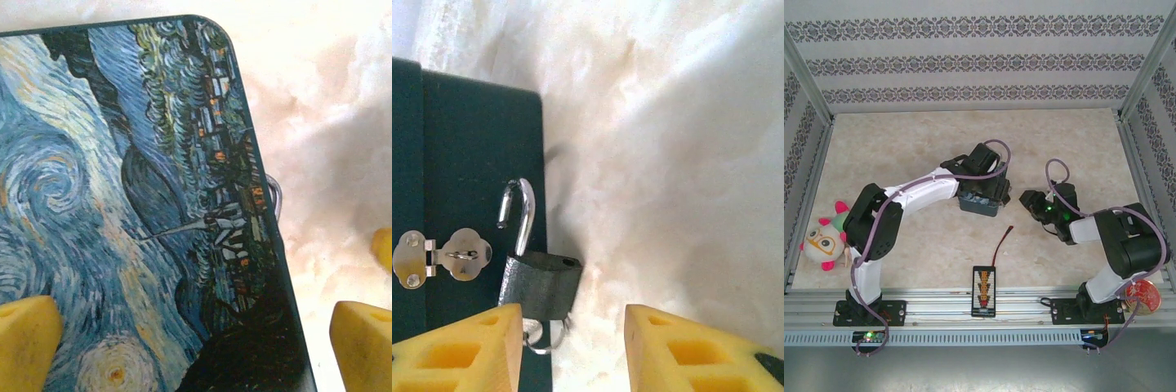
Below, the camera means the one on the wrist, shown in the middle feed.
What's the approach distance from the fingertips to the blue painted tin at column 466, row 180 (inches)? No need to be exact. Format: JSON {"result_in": 3}
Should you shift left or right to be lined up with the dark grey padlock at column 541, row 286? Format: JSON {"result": "left"}
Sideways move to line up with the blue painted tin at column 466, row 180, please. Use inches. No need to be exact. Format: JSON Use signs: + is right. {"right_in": -2}
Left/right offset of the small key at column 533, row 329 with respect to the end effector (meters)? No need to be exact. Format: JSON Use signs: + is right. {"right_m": -0.02}
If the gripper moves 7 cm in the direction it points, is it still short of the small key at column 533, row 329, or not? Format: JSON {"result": false}
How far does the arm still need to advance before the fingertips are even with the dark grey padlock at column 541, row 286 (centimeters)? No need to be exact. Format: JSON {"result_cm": 4}
